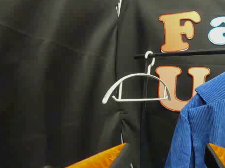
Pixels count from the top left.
Question: distance from camera to the blue corduroy jacket at (210,136)?
Options: 69 centimetres | 24 centimetres | 34 centimetres | 49 centimetres
Answer: 24 centimetres

Question: Point (164,114) is further than point (192,119) by how much?
Options: 69 centimetres | 19 centimetres | 36 centimetres | 10 centimetres
Answer: 69 centimetres

Question: Determine whether point (56,129) is located at a distance greater than 100 centimetres from the camera.
Options: Yes | No
Answer: No

Question: What distance separates point (89,51) from the camera?
Options: 43 centimetres | 85 centimetres
Answer: 85 centimetres

Question: Give me the range from the camera to point (156,44).
Options: 155 centimetres | 98 centimetres | 62 centimetres
Answer: 98 centimetres

